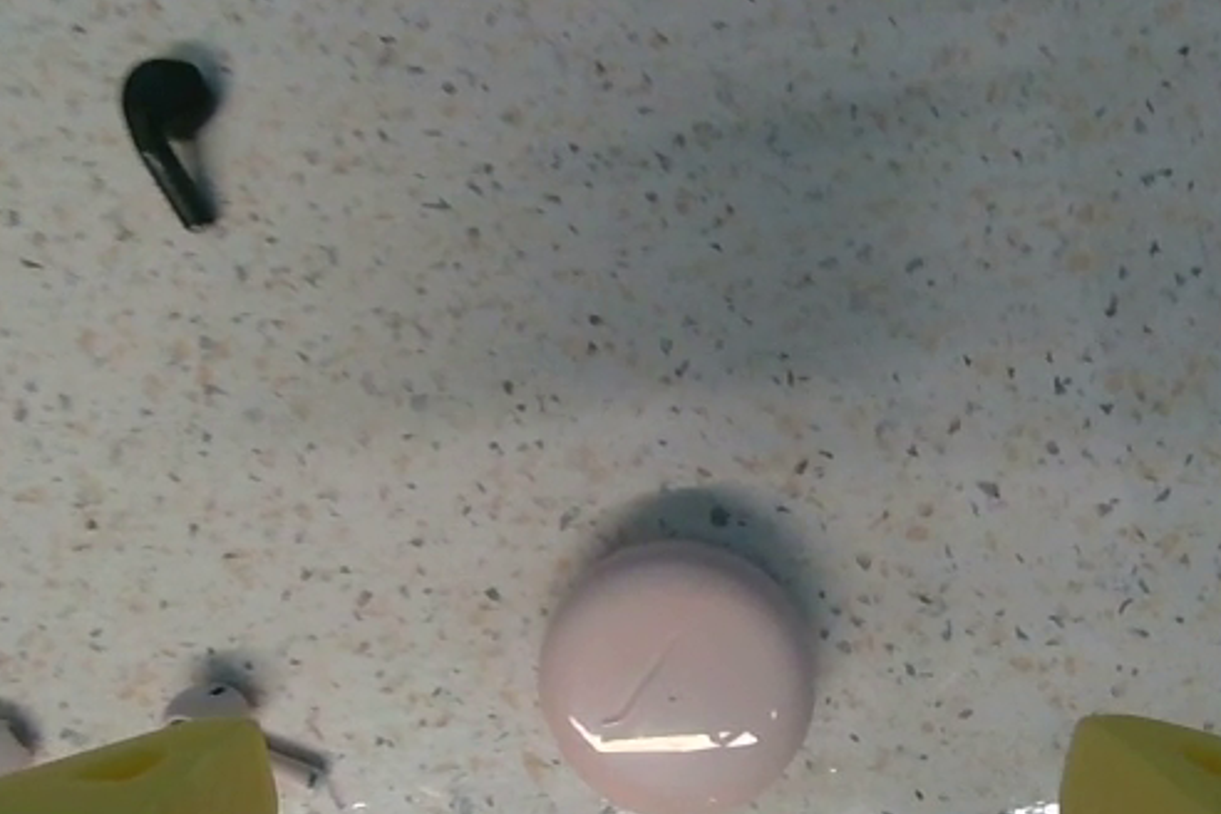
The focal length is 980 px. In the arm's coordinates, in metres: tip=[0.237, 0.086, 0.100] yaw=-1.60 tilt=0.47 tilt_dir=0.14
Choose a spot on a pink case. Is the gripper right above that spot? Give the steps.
Pink case: at (678, 678)
Spot straight below the gripper: (703, 602)
Offset right in the picture ≈ -0.004 m
Offset up in the picture ≈ -0.013 m
Picture right, in the arm's axes = (cos(yaw), sin(yaw)) = (cos(-1.60), sin(-1.60)) = (-0.029, -1.000)
Picture up, in the arm's axes = (-sin(yaw), cos(yaw)) = (1.000, -0.029)
Move = offset right · picture right + offset up · picture up = -0.004 · (-0.029, -1.000) + (-0.013) · (1.000, -0.029) = (-0.013, 0.004) m
New position = tip + move = (0.237, 0.086) + (-0.013, 0.004) = (0.224, 0.090) m
Distance to move = √((-0.013)² + 0.004²) = 0.014 m
Lined up (within 0.02 m)? 0.014 < 0.02, so yes
